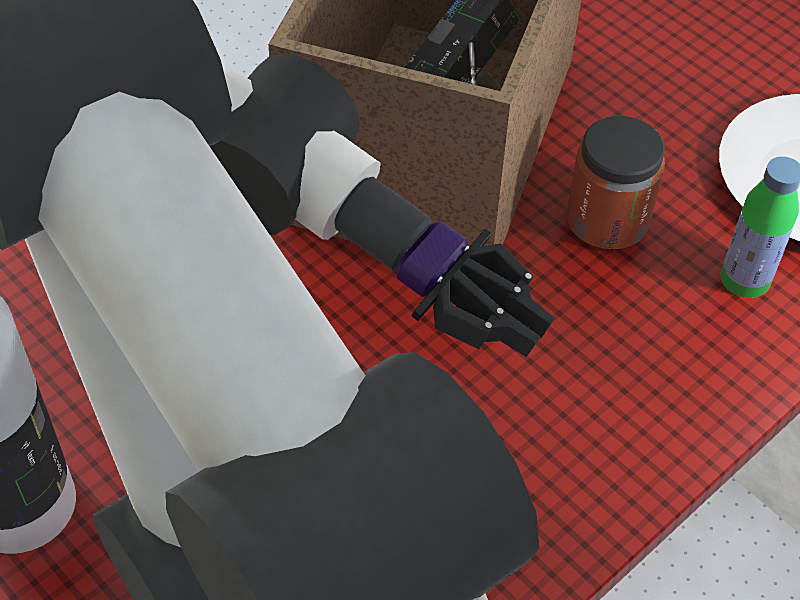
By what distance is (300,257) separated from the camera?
121.0 cm

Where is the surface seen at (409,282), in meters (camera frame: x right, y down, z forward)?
(0.006, -0.012, 0.910)

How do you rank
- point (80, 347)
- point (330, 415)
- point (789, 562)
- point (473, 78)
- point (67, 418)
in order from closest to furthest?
1. point (330, 415)
2. point (80, 347)
3. point (67, 418)
4. point (473, 78)
5. point (789, 562)

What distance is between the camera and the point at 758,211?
3.645 ft

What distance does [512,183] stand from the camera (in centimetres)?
117.0

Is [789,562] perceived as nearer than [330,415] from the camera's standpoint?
No

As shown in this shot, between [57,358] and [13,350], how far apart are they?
0.267 meters

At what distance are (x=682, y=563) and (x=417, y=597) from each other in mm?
1583

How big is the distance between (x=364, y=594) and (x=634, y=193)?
0.706 metres

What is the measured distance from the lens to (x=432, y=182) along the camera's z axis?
112.3cm

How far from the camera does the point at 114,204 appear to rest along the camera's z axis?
567 mm

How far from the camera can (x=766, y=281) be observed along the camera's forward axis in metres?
1.176

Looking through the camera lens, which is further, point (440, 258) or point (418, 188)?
point (418, 188)

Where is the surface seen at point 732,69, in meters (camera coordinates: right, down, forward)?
(0.342, -0.237, 1.367)

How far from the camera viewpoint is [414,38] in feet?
4.537

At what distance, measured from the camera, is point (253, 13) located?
2.753m

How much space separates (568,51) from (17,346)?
2.187 ft
